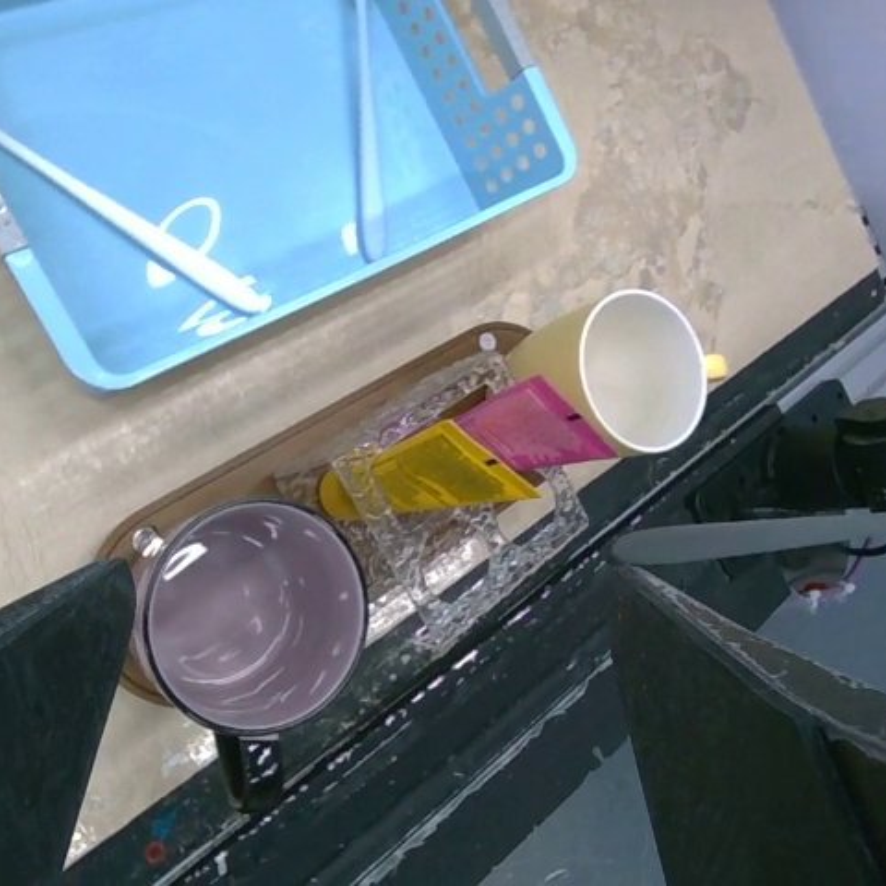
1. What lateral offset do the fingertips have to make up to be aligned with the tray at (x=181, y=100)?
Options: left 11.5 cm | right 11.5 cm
left 11.5 cm
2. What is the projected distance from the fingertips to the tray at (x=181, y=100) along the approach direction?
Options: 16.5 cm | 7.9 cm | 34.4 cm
34.4 cm
